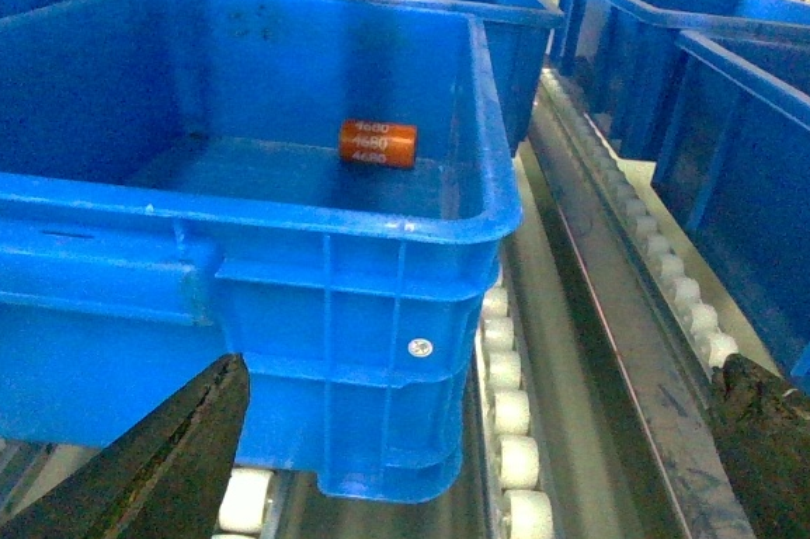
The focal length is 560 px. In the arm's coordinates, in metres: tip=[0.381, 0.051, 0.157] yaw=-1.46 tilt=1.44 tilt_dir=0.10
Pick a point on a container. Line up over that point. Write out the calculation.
Container: at (247, 211)
Spot straight below the gripper: below the image
Gap right in the image ≈ -0.066 m
Gap up in the image ≈ 0.092 m
Image right, in the arm's axes = (cos(yaw), sin(yaw)) = (cos(-1.46), sin(-1.46)) = (0.111, -0.994)
Image up, in the arm's axes = (-sin(yaw), cos(yaw)) = (0.994, 0.111)
Move = gap right * image right + gap up * image up = -0.066 * (0.111, -0.994) + 0.092 * (0.994, 0.111) = (0.084, 0.076) m
Goal = tip + move = (0.381, 0.051) + (0.084, 0.076) = (0.465, 0.127) m
Length of the move = sqrt(0.084^2 + 0.076^2) = 0.113 m
Lined up already (within 0.02 m)? 0.113 >= 0.02, so no
